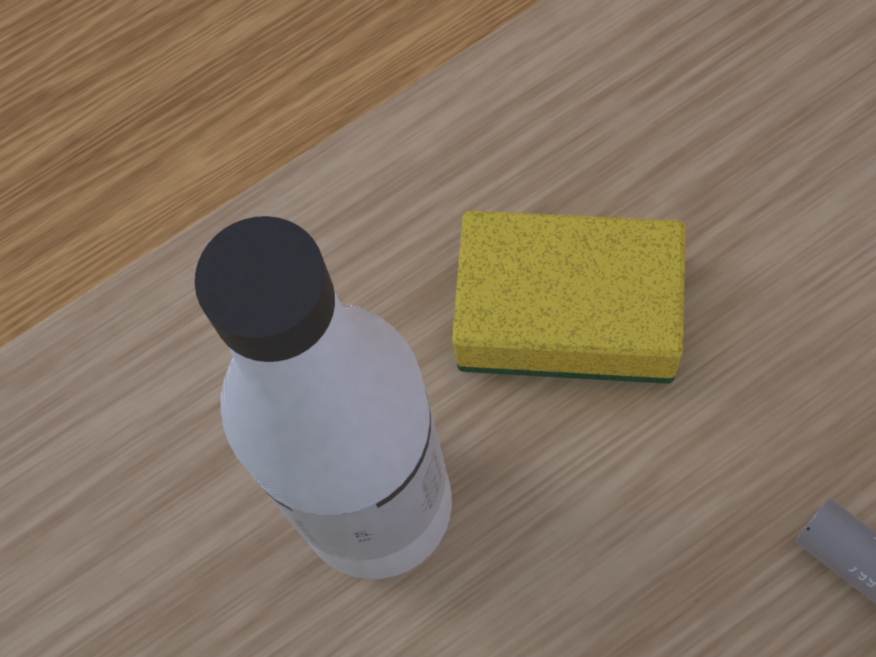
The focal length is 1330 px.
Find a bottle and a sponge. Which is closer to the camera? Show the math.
Bottle: at (323, 403), depth: about 34.7 cm
Sponge: at (570, 296), depth: about 50.6 cm
Comparison: 34.7 < 50.6
Closer: bottle
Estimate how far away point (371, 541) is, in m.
0.44
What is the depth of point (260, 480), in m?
0.38
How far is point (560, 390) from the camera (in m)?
0.53
